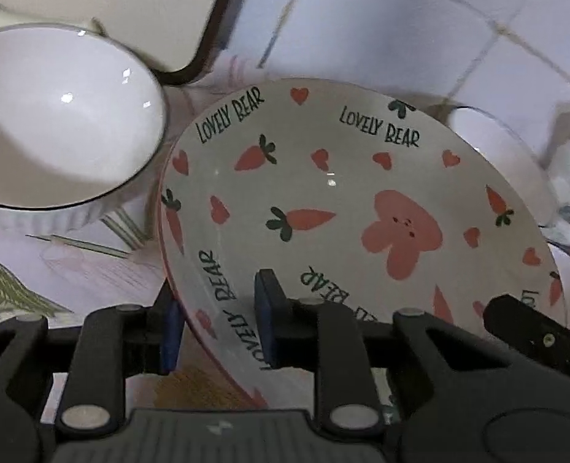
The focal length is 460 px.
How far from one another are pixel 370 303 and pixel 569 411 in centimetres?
14.3

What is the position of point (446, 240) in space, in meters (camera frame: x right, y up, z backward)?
(0.087, -0.006, -0.237)

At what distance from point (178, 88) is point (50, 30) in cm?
10.6

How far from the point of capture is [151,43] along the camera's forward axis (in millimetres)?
275

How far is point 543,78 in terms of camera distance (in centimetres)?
32.8

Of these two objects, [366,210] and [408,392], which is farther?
[366,210]

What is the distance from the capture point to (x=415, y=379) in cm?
8.3

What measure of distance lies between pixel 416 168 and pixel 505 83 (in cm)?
16.2

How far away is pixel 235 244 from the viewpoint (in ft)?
0.623

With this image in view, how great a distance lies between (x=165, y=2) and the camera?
25.5 centimetres

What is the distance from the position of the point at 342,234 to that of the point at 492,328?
0.281 ft

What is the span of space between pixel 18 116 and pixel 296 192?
0.507 ft

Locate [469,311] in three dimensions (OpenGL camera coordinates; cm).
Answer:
(9.0, -4.0, -21.1)

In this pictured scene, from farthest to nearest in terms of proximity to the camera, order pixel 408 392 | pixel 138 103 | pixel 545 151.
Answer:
pixel 545 151, pixel 138 103, pixel 408 392

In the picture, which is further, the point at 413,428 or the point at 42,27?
the point at 42,27

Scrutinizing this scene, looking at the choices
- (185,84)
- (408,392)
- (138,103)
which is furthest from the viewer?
(185,84)

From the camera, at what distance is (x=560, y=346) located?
0.480 ft

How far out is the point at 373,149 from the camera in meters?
0.253

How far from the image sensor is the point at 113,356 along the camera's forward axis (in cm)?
7.9

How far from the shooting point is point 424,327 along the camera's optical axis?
0.310 ft

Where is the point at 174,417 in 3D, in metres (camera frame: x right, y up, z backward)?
(-0.015, -0.028, -0.063)

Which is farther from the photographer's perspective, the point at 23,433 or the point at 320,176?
the point at 320,176
